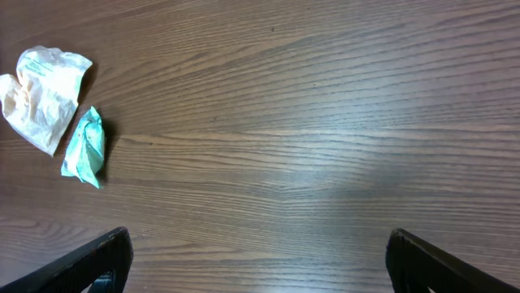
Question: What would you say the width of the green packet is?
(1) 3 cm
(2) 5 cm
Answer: (2) 5 cm

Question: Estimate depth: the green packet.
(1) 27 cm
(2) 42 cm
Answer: (2) 42 cm

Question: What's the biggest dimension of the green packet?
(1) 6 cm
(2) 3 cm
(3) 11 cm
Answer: (3) 11 cm

